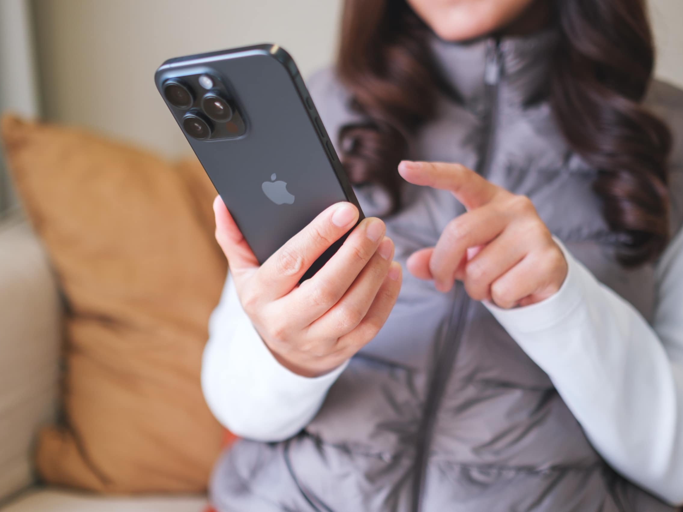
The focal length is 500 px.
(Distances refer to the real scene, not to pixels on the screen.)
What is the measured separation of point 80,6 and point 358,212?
1176 millimetres

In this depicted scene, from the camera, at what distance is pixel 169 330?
2.97ft

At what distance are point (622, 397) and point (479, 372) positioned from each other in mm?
144

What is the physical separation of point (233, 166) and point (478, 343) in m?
0.34

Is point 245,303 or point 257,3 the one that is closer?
point 245,303

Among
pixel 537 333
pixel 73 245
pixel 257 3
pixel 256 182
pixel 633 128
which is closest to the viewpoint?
pixel 256 182

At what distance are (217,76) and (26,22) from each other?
1034mm

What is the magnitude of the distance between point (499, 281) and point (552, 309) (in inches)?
2.4

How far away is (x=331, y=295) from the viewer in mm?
377

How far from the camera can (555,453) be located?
1.77 ft

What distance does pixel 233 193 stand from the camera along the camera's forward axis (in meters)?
0.42

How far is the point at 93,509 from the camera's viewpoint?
766 millimetres

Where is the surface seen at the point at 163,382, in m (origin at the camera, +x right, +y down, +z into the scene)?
(-0.32, 0.23, 0.89)

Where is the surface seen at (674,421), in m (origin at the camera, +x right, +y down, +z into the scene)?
(0.35, 0.18, 0.53)

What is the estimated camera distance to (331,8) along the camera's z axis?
1.15 meters

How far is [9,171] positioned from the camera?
1016 millimetres

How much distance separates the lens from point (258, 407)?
1.77 ft

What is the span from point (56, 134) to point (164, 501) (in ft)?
2.30

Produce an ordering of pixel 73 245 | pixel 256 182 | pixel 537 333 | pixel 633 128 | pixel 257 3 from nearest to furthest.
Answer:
1. pixel 256 182
2. pixel 537 333
3. pixel 633 128
4. pixel 73 245
5. pixel 257 3

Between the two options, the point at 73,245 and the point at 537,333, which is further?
the point at 73,245

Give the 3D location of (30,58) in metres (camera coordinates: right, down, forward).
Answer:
(-0.71, -0.45, 1.11)

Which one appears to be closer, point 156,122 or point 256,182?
point 256,182

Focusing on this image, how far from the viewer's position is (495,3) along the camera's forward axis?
0.62m
